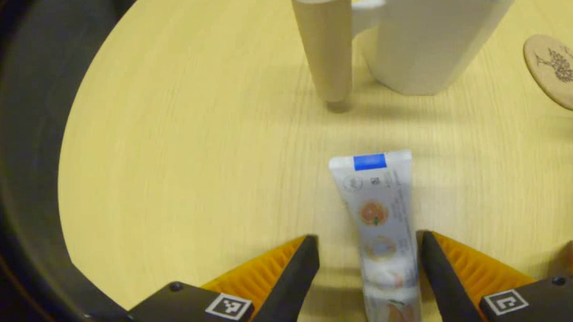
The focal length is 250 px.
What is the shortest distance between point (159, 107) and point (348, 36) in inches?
8.78

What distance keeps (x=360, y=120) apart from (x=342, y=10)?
10.5 cm

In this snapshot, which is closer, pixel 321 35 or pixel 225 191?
pixel 321 35

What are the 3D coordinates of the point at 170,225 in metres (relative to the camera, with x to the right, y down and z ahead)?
(-0.114, 0.068, 0.210)

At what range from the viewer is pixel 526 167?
0.403ft

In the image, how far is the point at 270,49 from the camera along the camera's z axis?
214mm

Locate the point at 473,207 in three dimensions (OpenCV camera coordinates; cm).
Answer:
(12.7, 4.2, 13.5)

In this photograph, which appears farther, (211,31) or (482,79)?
(211,31)

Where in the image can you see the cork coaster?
[557, 72]

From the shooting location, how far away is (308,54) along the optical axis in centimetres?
11.5

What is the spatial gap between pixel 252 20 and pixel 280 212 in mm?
224

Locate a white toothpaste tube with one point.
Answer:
[381,249]

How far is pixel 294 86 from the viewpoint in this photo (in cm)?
19.7

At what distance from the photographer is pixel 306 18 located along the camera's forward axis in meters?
0.087

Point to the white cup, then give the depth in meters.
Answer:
(432,14), 0.079 meters

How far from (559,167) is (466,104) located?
0.111m

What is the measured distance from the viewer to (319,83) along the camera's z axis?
14.0 centimetres

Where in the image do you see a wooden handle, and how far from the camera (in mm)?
(325, 41), 99 mm

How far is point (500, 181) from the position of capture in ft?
0.427

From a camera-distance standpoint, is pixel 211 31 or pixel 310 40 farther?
pixel 211 31

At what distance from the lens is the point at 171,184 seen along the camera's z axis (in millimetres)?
217
